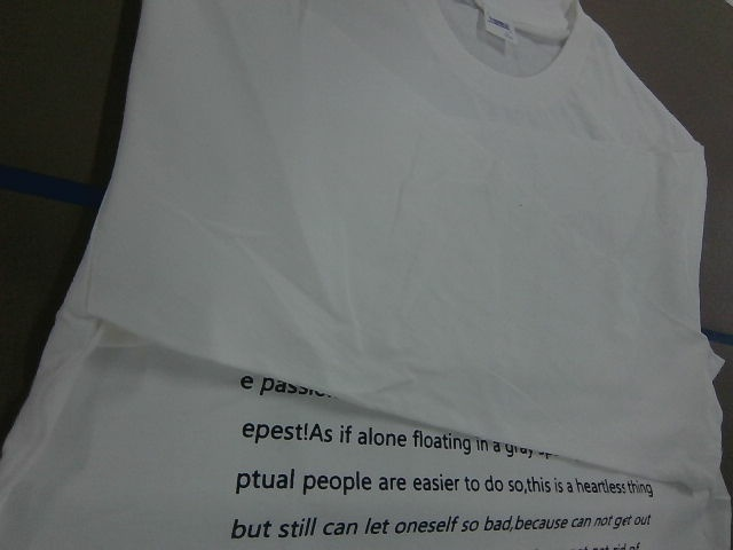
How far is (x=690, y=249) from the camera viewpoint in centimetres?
48.1

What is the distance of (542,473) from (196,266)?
0.828 feet

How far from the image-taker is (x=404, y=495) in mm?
290

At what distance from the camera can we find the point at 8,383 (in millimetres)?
212

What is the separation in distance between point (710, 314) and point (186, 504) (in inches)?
18.51

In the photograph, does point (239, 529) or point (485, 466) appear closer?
point (239, 529)

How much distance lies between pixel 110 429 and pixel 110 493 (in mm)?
26

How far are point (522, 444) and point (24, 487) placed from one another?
270 mm

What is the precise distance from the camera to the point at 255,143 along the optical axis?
0.281 metres

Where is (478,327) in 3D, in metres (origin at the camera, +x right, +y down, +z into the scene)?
(0.070, 0.031, 0.338)

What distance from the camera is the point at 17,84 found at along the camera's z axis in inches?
9.01

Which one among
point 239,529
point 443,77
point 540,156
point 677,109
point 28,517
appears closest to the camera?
point 28,517

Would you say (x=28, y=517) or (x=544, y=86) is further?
(x=544, y=86)

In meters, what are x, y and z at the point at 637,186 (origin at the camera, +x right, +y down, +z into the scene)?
(0.230, -0.078, 0.454)

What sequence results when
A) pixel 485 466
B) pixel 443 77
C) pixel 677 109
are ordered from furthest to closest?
pixel 677 109
pixel 443 77
pixel 485 466

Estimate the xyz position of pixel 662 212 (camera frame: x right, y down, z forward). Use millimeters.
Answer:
(259, -58, 467)

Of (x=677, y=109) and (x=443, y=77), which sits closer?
(x=443, y=77)

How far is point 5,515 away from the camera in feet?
0.661

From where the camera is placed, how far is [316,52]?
0.311 metres

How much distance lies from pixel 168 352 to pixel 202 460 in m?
0.051

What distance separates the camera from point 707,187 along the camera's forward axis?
519mm

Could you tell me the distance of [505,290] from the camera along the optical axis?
356mm

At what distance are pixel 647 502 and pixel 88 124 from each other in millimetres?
434
